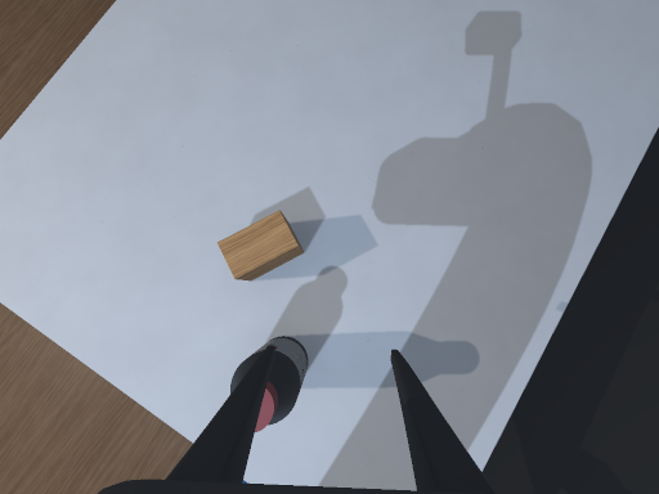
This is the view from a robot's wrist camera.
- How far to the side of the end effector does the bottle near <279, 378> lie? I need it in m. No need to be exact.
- 0.04 m left.
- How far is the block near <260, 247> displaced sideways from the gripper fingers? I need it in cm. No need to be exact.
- 7 cm left.
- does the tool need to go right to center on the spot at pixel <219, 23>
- No.
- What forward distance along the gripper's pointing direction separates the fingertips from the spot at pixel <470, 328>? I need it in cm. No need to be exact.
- 14 cm.
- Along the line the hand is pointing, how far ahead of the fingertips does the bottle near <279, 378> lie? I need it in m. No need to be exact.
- 0.04 m.
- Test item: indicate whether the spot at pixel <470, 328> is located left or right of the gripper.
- Right.
